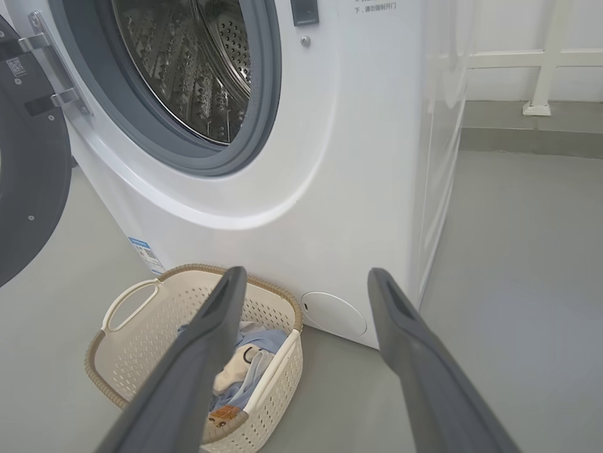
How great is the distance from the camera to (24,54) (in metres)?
0.42

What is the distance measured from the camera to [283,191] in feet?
1.30

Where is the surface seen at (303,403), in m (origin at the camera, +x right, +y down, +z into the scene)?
(0.003, 0.281, 0.464)

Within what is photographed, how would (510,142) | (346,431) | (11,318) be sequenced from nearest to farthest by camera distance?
1. (346,431)
2. (11,318)
3. (510,142)

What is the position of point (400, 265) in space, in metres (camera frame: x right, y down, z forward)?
(0.117, 0.047, 0.360)

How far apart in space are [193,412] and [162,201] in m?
0.53

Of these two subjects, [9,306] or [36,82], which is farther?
[9,306]

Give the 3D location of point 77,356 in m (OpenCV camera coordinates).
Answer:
(-0.475, 0.274, 0.614)

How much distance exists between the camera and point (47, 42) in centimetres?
43.6

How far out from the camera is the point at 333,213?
0.36m

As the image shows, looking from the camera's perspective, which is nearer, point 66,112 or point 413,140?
point 413,140

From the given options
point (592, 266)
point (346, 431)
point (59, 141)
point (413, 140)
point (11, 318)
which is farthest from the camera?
point (11, 318)

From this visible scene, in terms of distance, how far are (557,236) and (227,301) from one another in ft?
2.63

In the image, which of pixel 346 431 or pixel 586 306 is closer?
pixel 346 431

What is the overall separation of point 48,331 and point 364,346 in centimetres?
73.1

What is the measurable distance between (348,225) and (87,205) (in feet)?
4.05

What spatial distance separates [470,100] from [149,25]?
3.476ft

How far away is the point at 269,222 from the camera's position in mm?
419

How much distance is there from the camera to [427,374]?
0.219ft

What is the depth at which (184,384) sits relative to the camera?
64 millimetres

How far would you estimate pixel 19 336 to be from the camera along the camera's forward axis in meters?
0.69

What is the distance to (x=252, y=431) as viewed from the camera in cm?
36.4

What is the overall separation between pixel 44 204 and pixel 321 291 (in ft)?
1.52
